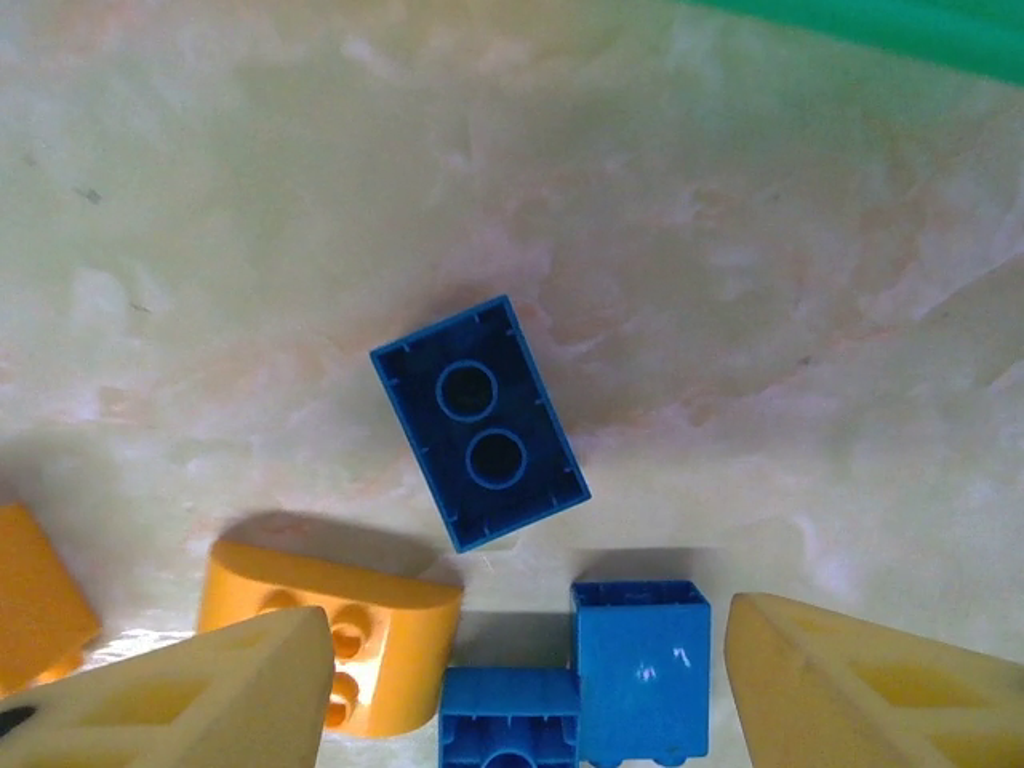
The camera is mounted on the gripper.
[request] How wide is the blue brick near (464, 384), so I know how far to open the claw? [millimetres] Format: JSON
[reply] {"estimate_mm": 30}
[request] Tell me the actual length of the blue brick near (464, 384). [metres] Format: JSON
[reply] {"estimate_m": 0.047}
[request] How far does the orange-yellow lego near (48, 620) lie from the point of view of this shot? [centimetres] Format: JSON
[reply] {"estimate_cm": 14.4}
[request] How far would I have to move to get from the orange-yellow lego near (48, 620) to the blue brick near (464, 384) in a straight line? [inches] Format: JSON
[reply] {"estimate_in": 4.4}
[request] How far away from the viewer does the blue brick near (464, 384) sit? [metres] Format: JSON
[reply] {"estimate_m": 0.138}
